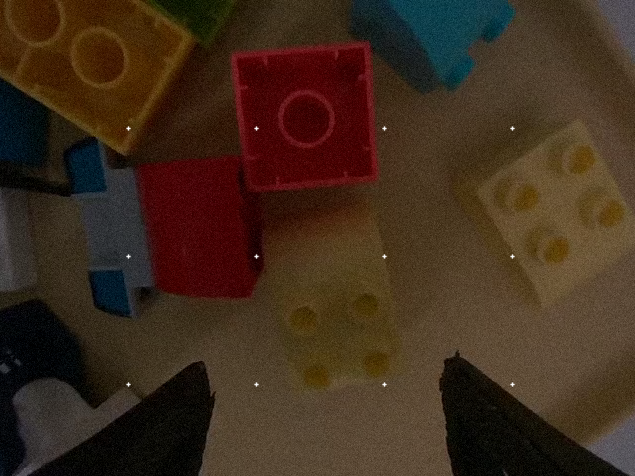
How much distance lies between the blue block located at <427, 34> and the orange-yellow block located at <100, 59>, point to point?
~77mm
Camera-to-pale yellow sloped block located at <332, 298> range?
~101mm
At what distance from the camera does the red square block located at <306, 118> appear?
~96mm
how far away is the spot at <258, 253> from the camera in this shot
~104mm
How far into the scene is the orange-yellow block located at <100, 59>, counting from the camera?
~92mm
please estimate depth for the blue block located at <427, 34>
~87mm
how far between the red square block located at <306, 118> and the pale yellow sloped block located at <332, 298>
~46mm
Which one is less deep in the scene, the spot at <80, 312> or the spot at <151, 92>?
the spot at <151, 92>
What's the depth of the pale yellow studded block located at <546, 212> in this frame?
~102mm
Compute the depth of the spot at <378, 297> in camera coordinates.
~100mm
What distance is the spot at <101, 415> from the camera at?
~115mm
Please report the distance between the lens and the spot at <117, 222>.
~100mm
